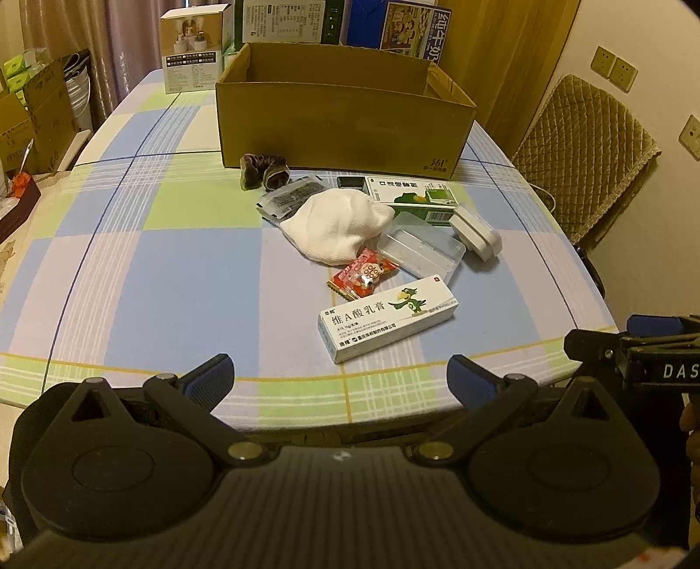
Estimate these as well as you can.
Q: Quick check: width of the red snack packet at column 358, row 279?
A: approximately 1.3 in
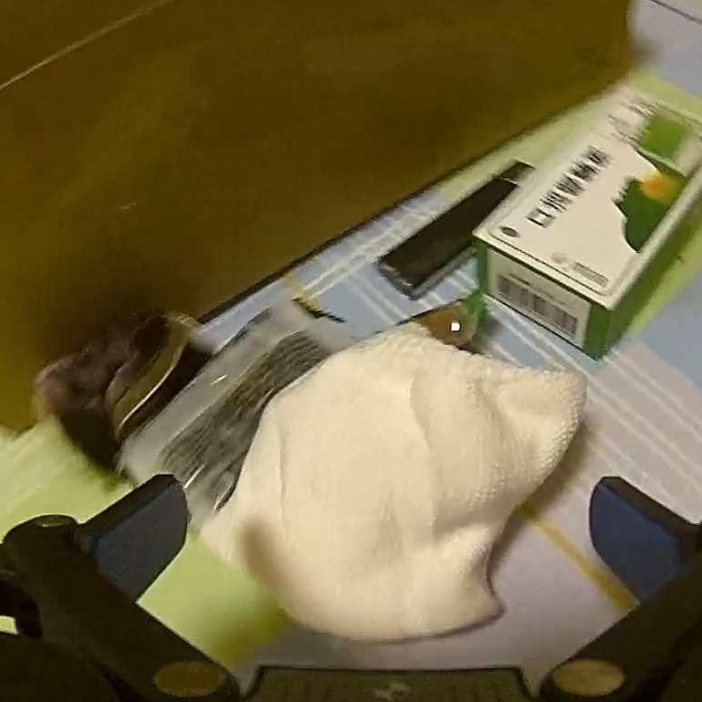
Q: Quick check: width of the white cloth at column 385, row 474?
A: approximately 3.0 in
